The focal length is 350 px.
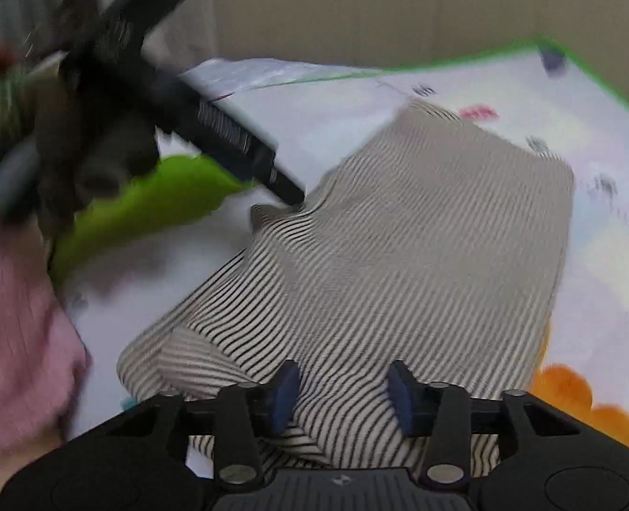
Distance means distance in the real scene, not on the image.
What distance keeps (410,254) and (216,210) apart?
19.5 cm

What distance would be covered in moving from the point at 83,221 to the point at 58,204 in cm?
19.3

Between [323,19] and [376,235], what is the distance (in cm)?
70.0

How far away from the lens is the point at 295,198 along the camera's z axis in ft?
0.675

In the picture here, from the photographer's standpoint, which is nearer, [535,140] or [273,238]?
[273,238]

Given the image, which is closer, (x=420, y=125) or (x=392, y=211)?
(x=392, y=211)

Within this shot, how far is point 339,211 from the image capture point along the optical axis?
0.216 meters

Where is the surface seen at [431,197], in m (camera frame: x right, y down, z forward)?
(0.074, -0.038, 0.214)

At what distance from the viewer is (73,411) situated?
0.602 feet

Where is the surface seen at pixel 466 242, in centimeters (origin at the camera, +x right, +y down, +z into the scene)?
(8.5, -0.9, 18.5)

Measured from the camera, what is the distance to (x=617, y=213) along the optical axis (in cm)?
25.3

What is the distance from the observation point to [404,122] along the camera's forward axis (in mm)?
268

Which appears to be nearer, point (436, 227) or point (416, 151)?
point (436, 227)

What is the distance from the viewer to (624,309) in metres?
0.182

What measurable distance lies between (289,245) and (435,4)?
0.597 metres

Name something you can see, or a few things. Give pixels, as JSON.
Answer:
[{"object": "pink sleeve", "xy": [12, 336]}]

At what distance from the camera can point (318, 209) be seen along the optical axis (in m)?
0.219

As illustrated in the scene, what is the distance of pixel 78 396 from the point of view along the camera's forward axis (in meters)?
0.192
